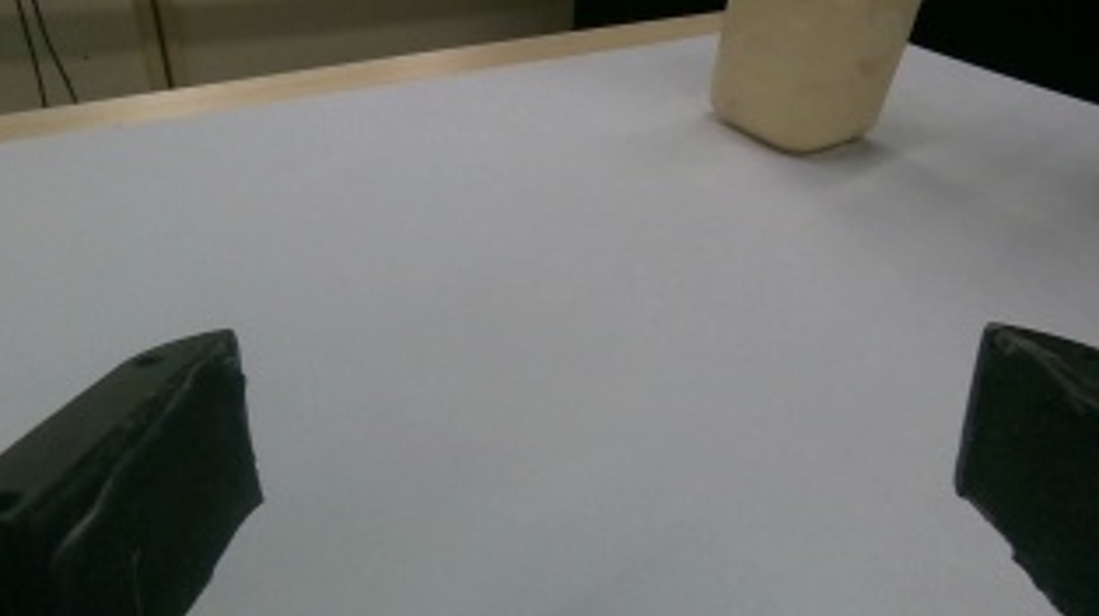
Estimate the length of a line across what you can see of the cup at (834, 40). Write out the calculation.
True size ≈ 9.4 cm
Endpoints: (727, 13), (897, 56)
Size in pixels = sqrt((897 - 727)^2 + (56 - 13)^2) = 175 px
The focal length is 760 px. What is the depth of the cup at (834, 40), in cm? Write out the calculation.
Depth = focal length * true size / size in pixels = 760 * 9.4 / 175 = 40.8 cm
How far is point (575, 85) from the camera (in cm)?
49.1
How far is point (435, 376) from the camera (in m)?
0.256
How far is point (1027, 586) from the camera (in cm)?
20.7
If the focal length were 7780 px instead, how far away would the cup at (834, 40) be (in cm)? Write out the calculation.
Depth = focal length * true size / size in pixels = 7780 * 9.4 / 175 = 417.9 cm
